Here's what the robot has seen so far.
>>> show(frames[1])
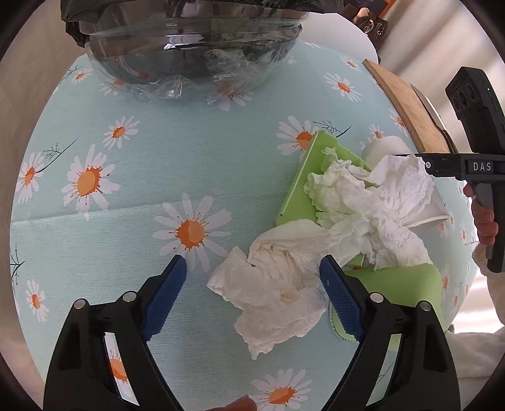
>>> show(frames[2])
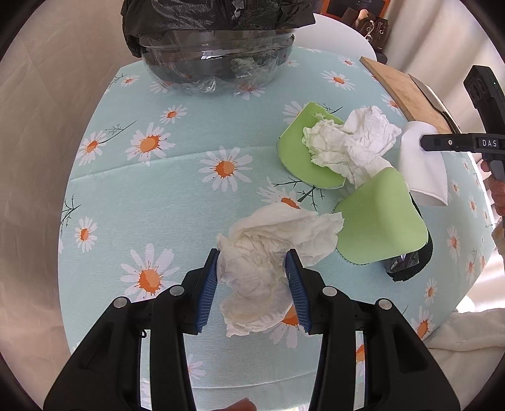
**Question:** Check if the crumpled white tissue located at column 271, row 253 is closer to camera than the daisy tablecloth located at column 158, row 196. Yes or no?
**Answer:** yes

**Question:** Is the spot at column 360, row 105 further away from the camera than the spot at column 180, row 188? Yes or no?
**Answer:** yes

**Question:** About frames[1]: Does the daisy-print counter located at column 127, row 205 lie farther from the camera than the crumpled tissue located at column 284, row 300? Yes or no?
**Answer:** yes

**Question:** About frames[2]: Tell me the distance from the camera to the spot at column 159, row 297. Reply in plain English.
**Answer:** The spot at column 159, row 297 appears at a camera distance of 2.7in.

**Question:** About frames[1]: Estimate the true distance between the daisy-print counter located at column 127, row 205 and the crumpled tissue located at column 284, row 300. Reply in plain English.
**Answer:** A straight line from the daisy-print counter located at column 127, row 205 to the crumpled tissue located at column 284, row 300 would be 4.9in long.

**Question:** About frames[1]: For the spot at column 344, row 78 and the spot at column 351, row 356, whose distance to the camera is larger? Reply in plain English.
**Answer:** Of the two, the spot at column 344, row 78 and the spot at column 351, row 356, the farther is the spot at column 344, row 78.

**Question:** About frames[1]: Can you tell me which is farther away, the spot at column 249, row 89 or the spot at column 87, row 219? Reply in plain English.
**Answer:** Between the spot at column 249, row 89 and the spot at column 87, row 219, the more distant from the lens is the spot at column 249, row 89.

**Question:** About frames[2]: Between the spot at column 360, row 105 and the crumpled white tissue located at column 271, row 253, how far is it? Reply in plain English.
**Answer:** The Euclidean distance from the crumpled white tissue located at column 271, row 253 to the spot at column 360, row 105 measures 11.8in.

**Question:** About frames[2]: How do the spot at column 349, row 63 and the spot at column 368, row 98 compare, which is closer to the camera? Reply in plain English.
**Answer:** Of the spot at column 349, row 63 and the spot at column 368, row 98, the lower depth value goes to the spot at column 368, row 98.

